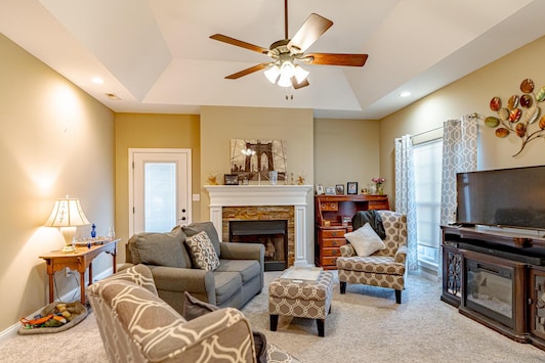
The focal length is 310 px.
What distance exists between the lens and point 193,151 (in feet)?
18.6

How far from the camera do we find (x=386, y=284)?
3.64 metres

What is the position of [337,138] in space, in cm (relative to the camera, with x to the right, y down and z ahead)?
(126, -83, 612)

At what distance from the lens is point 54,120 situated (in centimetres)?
353

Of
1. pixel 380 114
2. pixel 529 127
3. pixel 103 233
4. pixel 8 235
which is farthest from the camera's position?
pixel 380 114

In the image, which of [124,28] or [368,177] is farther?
[368,177]

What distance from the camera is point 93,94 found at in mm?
4428

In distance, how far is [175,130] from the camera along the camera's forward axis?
560 cm

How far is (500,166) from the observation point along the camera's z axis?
11.6ft

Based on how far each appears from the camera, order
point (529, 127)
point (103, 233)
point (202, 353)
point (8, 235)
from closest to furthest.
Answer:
point (202, 353) → point (8, 235) → point (529, 127) → point (103, 233)

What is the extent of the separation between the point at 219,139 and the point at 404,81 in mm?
2909

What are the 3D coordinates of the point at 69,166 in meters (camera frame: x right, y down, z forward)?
(-2.59, -0.19, 3.84)

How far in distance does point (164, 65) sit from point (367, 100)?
3.27 metres

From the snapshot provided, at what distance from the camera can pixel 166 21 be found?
3.68 m

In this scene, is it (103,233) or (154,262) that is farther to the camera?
(103,233)

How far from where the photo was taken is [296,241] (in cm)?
531

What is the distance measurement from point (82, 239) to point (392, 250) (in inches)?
164

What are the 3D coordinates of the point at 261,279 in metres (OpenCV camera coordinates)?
(-0.15, 1.28, 3.95)

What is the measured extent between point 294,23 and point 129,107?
3.08 metres

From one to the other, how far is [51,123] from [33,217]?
3.64ft

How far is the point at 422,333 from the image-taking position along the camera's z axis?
2863 mm

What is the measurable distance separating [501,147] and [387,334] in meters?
2.43

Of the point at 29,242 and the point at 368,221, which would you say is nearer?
the point at 29,242
